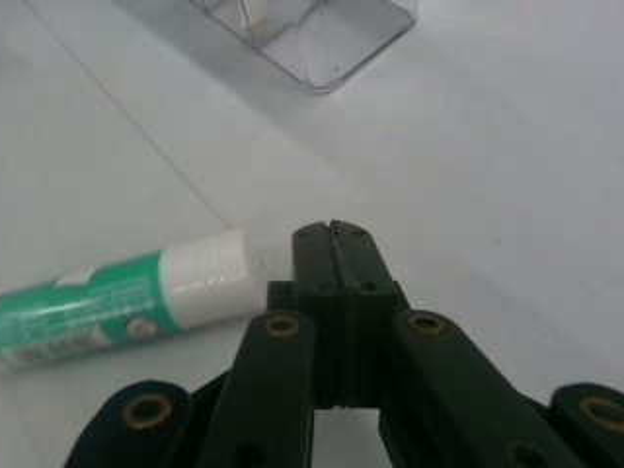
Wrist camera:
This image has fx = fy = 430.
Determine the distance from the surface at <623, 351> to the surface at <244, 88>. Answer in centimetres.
16.0 centimetres
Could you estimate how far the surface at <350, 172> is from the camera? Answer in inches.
6.1 inches
